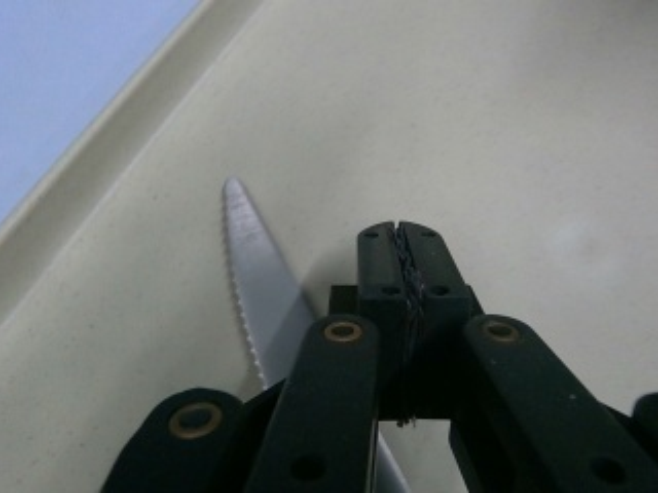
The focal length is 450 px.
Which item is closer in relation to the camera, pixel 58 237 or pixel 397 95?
pixel 58 237

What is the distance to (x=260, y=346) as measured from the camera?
103 mm

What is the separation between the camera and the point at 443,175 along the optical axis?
0.428ft

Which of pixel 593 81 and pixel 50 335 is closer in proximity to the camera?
pixel 50 335

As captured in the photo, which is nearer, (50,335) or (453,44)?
(50,335)

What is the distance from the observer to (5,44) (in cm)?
14.5

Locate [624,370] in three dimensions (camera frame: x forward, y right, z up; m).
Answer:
(0.113, 0.078, -0.033)

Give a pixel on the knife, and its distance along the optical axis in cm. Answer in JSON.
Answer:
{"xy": [251, 278], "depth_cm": 11.5}

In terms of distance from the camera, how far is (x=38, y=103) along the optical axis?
138 mm

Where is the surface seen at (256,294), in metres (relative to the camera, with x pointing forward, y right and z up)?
(0.113, -0.018, -0.012)

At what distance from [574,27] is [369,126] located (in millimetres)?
89

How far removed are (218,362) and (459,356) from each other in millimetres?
62

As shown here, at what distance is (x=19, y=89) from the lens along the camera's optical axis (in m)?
0.14

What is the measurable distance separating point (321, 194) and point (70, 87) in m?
0.09

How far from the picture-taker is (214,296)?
115 millimetres

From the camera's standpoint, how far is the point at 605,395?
111 millimetres

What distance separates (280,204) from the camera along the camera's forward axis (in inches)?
4.91

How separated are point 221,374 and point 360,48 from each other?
109mm
